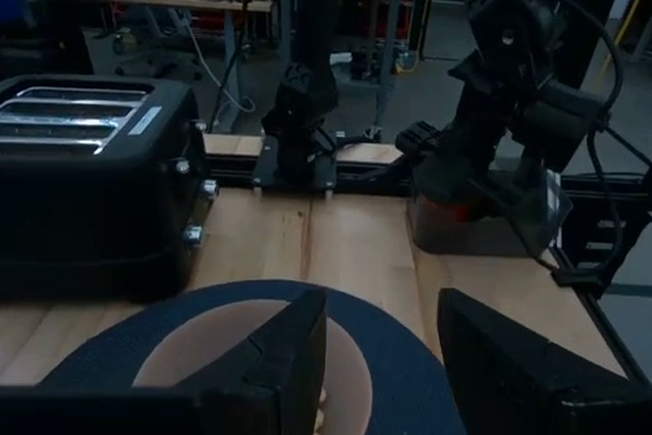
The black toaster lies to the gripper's left.
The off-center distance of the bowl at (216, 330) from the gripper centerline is 0.127 meters to the left.
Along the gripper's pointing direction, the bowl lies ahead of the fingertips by 0.216 meters.
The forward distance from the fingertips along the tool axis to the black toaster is 0.263 meters.
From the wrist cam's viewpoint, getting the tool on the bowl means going down.
